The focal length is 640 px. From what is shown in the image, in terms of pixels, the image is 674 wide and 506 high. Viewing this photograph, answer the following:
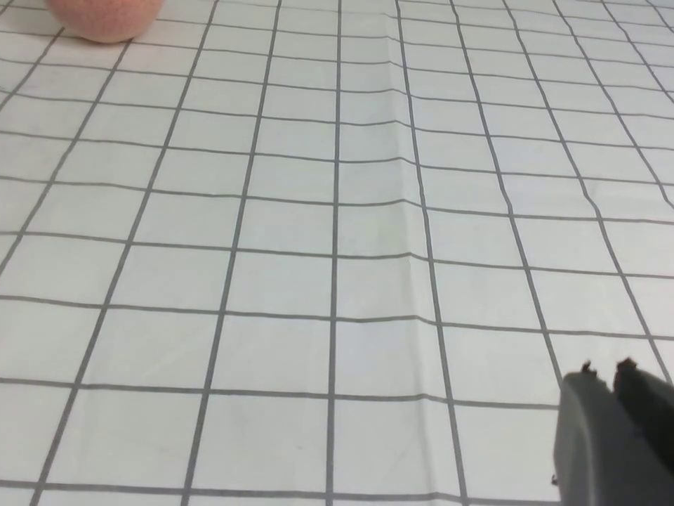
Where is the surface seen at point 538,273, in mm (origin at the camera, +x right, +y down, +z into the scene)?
(101, 10, 315)

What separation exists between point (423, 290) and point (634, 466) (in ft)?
0.723

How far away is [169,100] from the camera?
0.404 metres

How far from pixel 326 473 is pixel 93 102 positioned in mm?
277

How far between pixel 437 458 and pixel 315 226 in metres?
0.137

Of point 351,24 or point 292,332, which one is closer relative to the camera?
point 292,332

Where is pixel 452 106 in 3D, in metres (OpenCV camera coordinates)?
(0.078, -0.099, 0.428)

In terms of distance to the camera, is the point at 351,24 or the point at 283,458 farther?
the point at 351,24

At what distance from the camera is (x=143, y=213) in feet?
1.065

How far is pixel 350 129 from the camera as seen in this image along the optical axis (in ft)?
1.302

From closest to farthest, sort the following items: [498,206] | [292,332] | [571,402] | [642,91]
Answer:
1. [571,402]
2. [292,332]
3. [498,206]
4. [642,91]

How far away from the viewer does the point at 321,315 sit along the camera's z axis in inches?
11.21

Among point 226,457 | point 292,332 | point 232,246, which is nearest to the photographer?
point 226,457

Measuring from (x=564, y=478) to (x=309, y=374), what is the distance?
18.6 centimetres

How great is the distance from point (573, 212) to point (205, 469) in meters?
0.240

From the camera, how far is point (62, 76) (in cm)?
41.3

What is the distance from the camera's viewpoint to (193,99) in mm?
407

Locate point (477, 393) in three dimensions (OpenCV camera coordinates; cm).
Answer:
(5.8, 5.8, 26.0)

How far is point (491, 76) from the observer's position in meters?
0.464

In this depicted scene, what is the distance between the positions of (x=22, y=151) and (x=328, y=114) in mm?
176

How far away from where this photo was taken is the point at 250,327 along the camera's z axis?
276 millimetres

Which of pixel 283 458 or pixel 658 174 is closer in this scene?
pixel 283 458

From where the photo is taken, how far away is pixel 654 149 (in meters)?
0.408
